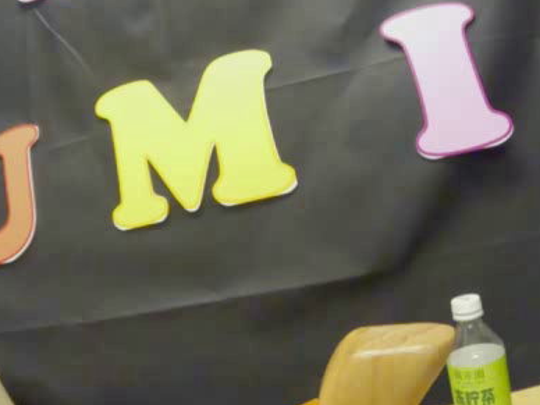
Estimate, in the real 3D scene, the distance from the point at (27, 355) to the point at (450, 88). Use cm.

about 104 cm

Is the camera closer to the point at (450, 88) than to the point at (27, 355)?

yes

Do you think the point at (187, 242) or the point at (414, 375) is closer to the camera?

the point at (414, 375)

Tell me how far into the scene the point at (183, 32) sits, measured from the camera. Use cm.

about 83 cm

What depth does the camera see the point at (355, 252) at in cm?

about 75 cm

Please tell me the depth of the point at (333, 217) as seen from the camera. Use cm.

about 77 cm

